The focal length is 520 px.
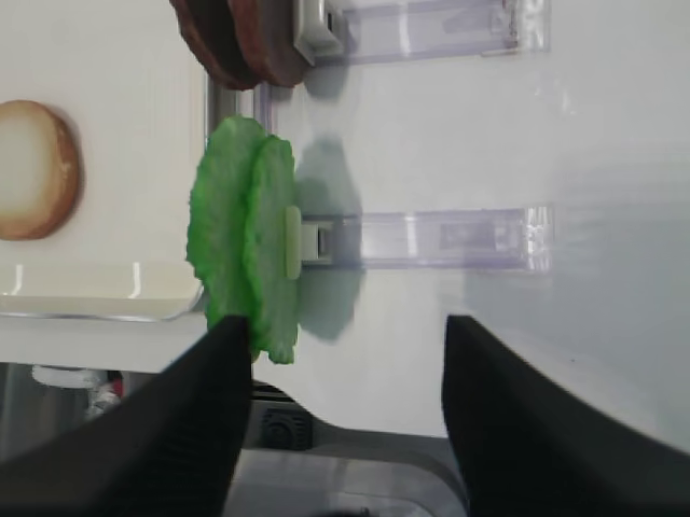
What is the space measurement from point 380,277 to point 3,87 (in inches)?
12.05

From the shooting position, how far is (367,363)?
0.319m

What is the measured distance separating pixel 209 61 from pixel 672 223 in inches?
10.14

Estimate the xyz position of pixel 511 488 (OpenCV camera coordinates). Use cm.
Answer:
(2.4, 3.7, 7.9)

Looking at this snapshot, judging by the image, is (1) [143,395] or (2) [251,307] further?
(2) [251,307]

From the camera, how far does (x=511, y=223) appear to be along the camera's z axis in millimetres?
301

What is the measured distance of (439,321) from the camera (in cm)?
31.0

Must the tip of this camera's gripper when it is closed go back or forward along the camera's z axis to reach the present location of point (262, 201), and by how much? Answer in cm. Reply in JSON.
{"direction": "forward", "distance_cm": 11.7}

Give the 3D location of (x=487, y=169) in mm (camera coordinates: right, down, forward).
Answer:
(81, -42, 305)

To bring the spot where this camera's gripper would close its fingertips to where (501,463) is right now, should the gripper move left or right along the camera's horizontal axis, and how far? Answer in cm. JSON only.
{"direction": "right", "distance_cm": 2.5}

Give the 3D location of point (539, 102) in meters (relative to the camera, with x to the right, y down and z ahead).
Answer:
(0.108, -0.079, 0.299)

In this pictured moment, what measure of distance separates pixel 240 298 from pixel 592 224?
195 millimetres

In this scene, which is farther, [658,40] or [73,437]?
[658,40]

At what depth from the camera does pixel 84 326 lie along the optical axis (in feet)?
1.197

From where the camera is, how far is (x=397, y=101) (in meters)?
0.318

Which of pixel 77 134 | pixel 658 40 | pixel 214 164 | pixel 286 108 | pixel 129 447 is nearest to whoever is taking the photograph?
pixel 129 447

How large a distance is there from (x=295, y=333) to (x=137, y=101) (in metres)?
0.198

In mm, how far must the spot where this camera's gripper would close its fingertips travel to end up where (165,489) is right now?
59

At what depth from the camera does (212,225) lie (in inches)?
8.35

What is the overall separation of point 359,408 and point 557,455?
26.6 centimetres

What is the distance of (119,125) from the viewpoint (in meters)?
0.361

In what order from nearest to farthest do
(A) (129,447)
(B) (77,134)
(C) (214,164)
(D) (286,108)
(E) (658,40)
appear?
(A) (129,447) < (C) (214,164) < (E) (658,40) < (D) (286,108) < (B) (77,134)

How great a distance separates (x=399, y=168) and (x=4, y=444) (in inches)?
38.63

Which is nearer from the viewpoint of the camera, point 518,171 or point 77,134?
point 518,171

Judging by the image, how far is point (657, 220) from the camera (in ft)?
0.931

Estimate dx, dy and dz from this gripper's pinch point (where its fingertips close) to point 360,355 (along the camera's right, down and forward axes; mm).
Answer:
(8, 44, 198)

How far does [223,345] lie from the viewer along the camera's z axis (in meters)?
0.101
